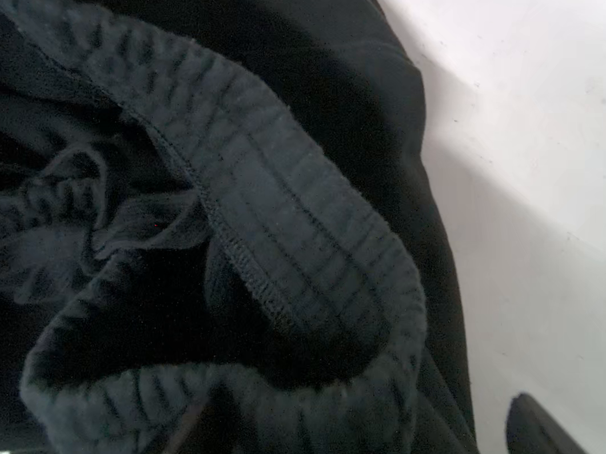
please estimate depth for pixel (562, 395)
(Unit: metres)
0.194 metres
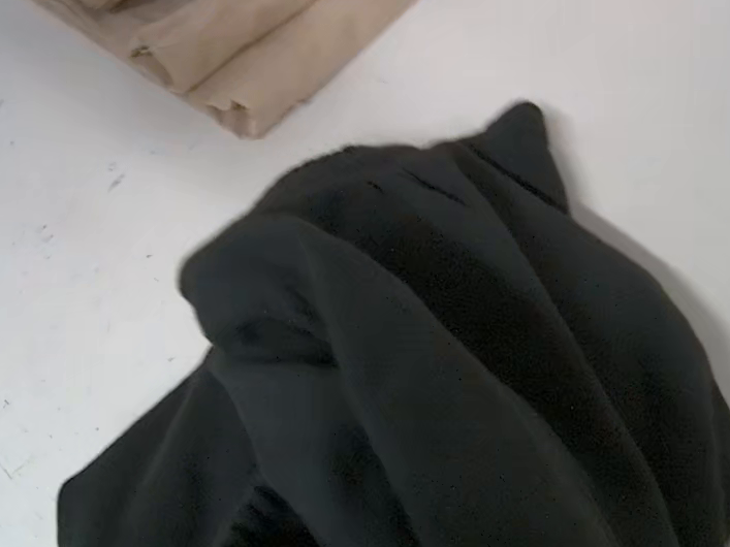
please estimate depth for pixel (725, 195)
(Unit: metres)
0.340 metres
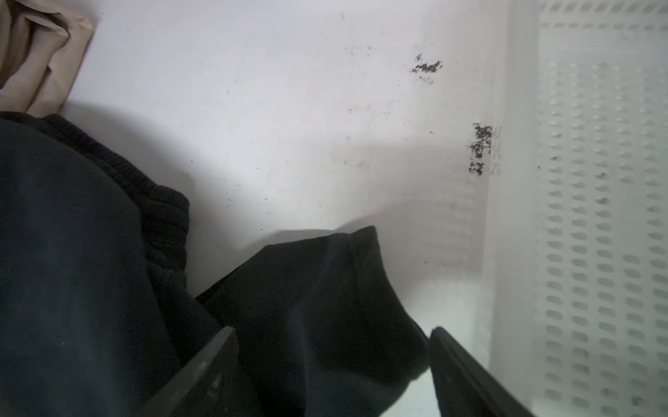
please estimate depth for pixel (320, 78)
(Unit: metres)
0.248 metres
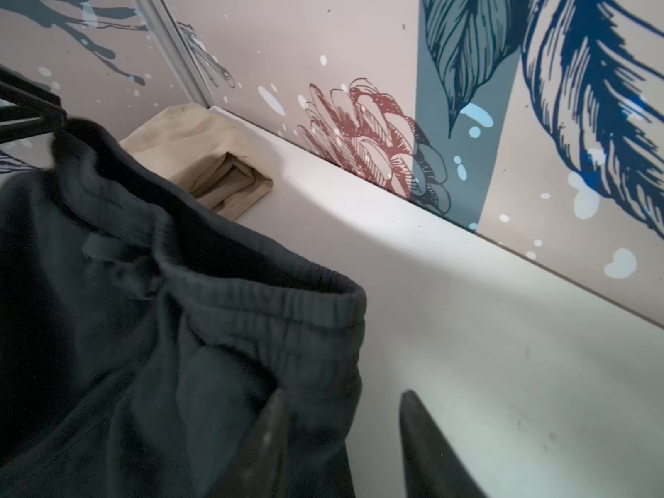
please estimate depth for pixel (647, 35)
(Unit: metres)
0.139 metres
